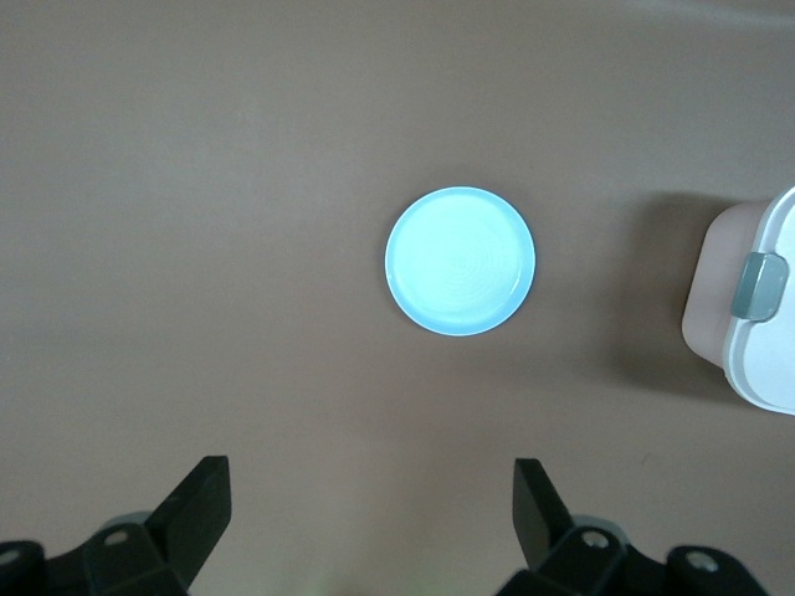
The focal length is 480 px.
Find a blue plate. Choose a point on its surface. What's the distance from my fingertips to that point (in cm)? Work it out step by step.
Where the fingertips would meet: at (371, 485), depth ≈ 16.4 cm
Blue plate: at (458, 261), depth ≈ 61.1 cm
Ahead = object depth - fingertip depth = 61.1 - 16.4 = 44.7 cm
Right of the fingertips ≈ 8.3 cm
Down from the fingertips ≈ -11.5 cm
Distance = √(ahead² + right² + down²) = √(44.7² + 8.3² + (-11.5)²) = 46.9 cm
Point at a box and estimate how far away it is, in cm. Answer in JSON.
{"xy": [770, 360], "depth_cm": 47.0}
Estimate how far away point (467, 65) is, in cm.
57.8
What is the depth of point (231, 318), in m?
0.638
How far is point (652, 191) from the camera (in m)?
0.595
